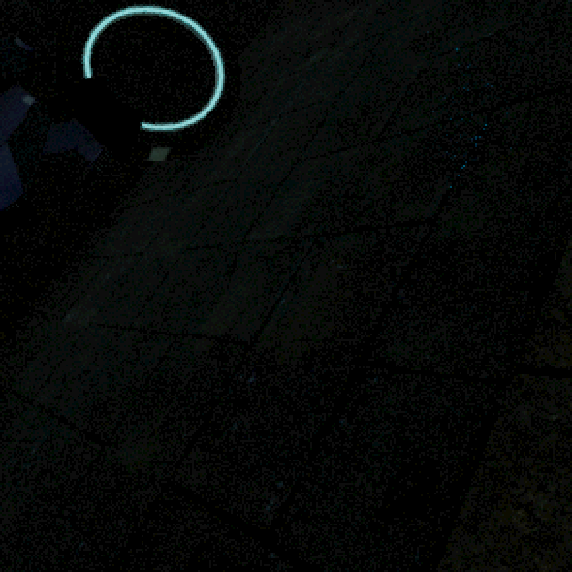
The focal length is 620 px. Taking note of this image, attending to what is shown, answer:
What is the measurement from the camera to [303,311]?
1727 mm

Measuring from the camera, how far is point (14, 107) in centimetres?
291

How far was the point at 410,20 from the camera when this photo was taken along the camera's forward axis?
264 cm

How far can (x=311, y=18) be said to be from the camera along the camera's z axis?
3.79m

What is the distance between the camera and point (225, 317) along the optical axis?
1.98 meters

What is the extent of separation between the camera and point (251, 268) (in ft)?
6.84

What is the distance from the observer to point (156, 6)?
3.38 meters

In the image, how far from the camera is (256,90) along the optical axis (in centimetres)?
351
